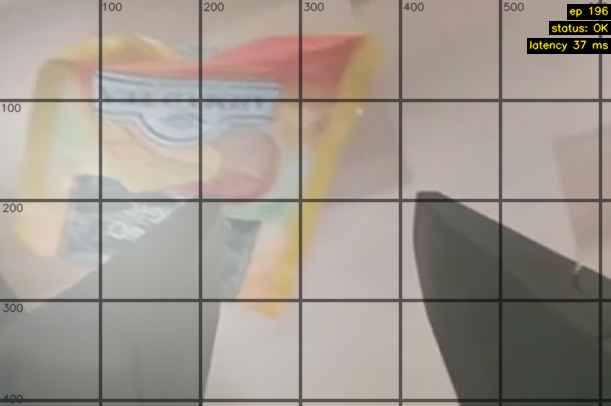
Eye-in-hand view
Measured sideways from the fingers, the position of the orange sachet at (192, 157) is 2.5 cm left.
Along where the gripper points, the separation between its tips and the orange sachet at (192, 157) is 1.7 cm.
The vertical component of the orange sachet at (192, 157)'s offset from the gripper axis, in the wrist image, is 0.6 cm up.
